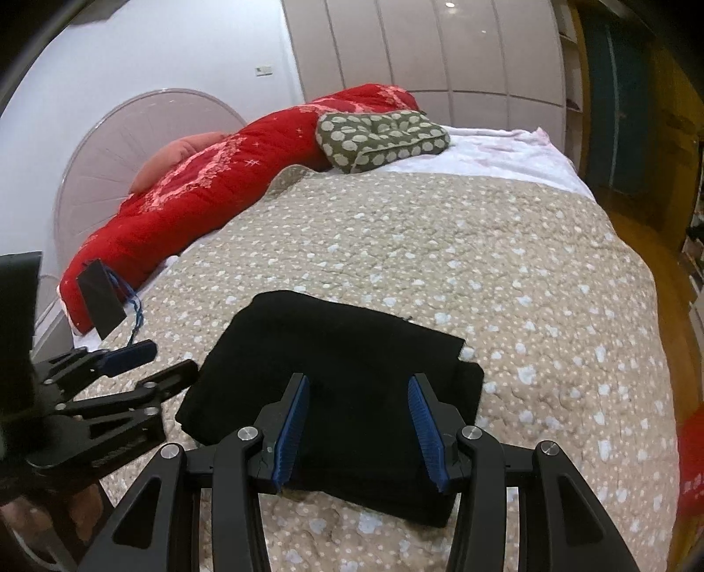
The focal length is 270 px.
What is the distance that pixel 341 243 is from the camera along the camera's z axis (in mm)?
384

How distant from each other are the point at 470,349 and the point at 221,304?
0.979 ft

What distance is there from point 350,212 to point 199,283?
278 millimetres

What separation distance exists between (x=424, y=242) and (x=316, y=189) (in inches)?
13.63

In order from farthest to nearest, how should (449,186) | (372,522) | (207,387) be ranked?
(449,186)
(207,387)
(372,522)

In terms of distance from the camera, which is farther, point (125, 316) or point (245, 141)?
point (245, 141)

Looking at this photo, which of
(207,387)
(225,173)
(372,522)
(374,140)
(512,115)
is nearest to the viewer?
(372,522)

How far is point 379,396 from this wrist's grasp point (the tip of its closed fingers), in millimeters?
21

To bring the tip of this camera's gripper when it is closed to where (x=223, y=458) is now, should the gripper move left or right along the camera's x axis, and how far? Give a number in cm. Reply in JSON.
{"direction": "left", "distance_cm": 3.8}

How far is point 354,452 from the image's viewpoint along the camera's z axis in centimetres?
13.4

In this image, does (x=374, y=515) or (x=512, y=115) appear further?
(x=512, y=115)

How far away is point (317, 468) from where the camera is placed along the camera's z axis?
0.133m

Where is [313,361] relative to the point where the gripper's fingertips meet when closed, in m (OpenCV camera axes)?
(-0.027, -0.005, 0.041)

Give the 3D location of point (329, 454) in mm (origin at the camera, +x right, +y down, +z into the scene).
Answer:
(-13, 79, 135)

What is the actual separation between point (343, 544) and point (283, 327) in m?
0.166

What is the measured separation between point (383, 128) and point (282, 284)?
64.5cm

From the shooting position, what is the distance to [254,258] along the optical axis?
404 mm

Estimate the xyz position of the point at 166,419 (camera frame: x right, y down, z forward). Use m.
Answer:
(-0.194, 0.112, 0.215)

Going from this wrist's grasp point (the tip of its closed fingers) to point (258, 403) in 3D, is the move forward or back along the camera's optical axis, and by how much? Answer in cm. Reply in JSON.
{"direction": "forward", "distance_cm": 3.9}

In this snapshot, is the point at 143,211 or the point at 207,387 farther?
the point at 143,211

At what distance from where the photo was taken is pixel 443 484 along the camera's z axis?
0.063 metres

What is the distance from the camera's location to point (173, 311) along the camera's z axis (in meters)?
0.354

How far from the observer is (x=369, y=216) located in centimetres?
42.3

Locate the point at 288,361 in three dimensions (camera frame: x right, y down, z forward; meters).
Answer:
(-0.045, 0.034, 0.183)

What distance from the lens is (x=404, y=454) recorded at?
0.128 metres

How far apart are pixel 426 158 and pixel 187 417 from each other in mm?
799

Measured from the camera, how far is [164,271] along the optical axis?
1.546ft
